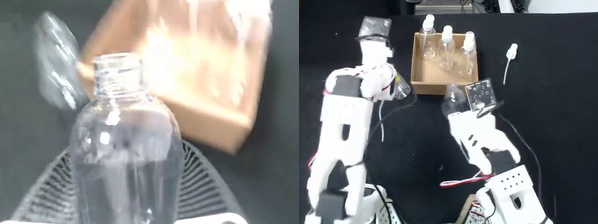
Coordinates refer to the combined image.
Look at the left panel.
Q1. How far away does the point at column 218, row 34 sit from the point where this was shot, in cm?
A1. That's 31.6 cm.

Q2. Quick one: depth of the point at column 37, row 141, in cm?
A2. Around 25.9 cm.

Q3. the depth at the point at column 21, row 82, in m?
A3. Looks like 0.298 m.

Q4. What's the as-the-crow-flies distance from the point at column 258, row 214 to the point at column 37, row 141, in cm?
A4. The distance is about 21.5 cm.

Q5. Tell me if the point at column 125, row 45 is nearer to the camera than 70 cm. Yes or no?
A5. Yes

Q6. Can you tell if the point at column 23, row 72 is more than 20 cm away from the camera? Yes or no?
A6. Yes

